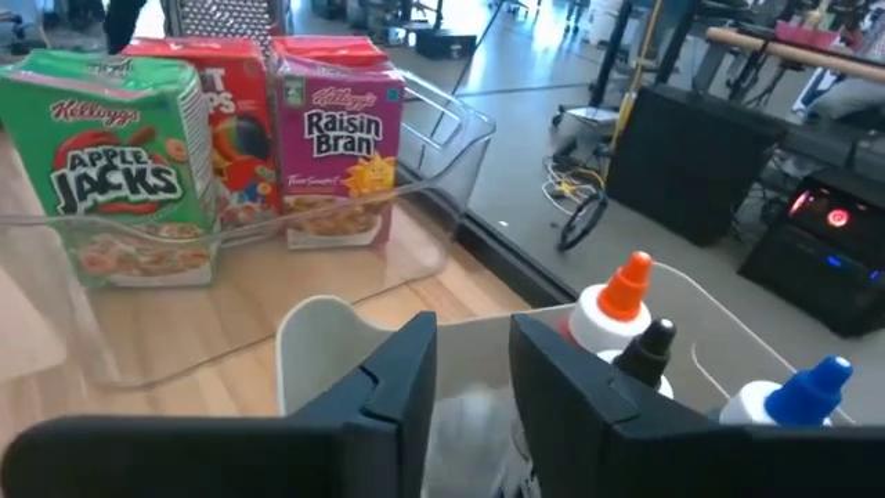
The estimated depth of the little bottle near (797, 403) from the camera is 144mm.
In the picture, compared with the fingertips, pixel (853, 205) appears higher.
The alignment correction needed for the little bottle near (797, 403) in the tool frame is 106mm right and 41mm down.
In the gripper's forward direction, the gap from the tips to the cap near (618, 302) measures 57mm.
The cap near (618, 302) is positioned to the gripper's right.
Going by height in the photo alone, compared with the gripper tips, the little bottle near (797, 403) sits lower.
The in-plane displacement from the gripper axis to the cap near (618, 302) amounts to 57mm right and 22mm down.
